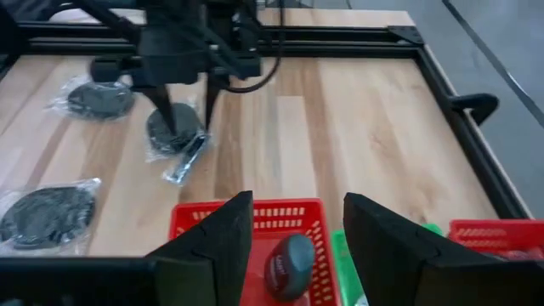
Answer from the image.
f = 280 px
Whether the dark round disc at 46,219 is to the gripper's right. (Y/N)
N.
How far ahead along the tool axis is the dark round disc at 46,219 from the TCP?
Approx. 16.9 centimetres.
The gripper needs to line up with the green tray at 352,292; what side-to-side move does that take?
Estimate: 7.2 centimetres to the right.
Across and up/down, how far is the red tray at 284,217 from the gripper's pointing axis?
To line the gripper up with the red tray at 284,217 in its own frame, it should move 0.2 centimetres to the right and 11.5 centimetres down.
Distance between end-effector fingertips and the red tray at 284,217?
Something like 19.9 centimetres.
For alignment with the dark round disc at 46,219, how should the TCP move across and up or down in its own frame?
It's 27.0 centimetres to the left and 12.4 centimetres down.
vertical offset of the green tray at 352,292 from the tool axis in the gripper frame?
The up/down move of the end effector in its own frame that lines it up with the green tray at 352,292 is 17.8 centimetres down.
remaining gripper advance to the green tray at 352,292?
About 11.9 centimetres along the axis.
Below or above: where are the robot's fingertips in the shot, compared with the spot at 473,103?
The robot's fingertips appear below the spot at 473,103 in the shot.
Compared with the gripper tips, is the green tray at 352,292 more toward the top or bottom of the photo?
The green tray at 352,292 is nearer the bottom of the photo than the gripper tips.
